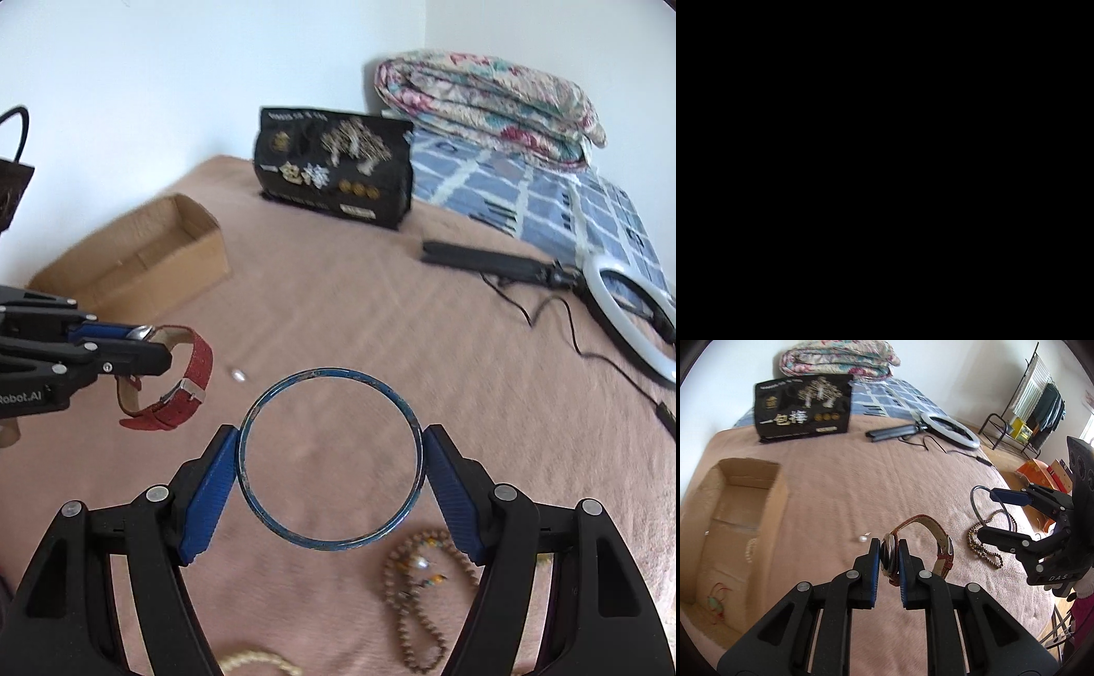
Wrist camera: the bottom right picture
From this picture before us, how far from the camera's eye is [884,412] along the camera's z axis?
1.702 feet

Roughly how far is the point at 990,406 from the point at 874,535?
228.1 cm

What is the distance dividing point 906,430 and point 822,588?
0.42 meters

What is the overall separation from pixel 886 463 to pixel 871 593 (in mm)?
281

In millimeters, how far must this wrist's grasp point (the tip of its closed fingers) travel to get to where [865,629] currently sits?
121

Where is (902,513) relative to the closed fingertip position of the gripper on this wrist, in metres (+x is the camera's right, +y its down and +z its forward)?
(0.024, -0.017, 0.128)

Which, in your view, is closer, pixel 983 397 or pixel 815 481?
pixel 815 481

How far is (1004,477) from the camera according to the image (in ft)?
3.77

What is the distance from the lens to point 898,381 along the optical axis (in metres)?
1.03

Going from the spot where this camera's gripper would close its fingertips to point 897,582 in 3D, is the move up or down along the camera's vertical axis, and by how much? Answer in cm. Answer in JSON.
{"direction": "down", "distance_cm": 2.4}

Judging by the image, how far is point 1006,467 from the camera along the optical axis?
131.4 centimetres

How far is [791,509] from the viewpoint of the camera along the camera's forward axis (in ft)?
0.70

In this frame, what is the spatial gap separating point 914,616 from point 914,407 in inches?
30.00

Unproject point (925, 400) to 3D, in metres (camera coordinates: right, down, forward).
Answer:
(0.236, -0.635, 0.820)

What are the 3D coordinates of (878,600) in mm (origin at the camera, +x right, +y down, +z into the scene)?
(-11, 121, 171)

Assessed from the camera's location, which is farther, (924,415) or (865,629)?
(924,415)

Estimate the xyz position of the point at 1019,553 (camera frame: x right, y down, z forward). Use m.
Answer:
(0.110, 0.042, 0.095)

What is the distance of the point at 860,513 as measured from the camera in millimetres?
240

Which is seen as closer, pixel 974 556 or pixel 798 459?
pixel 974 556

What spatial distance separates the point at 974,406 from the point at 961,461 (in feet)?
5.75

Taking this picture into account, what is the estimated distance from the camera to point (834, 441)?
0.33 m

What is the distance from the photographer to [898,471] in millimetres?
316

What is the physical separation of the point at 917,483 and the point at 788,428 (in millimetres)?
311

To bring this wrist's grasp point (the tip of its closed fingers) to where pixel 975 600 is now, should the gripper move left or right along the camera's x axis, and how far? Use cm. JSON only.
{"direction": "right", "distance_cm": 4.1}

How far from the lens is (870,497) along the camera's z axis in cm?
26.1

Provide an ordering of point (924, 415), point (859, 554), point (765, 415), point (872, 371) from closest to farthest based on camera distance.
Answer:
point (859, 554) < point (765, 415) < point (924, 415) < point (872, 371)

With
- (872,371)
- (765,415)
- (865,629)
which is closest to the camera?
(865,629)
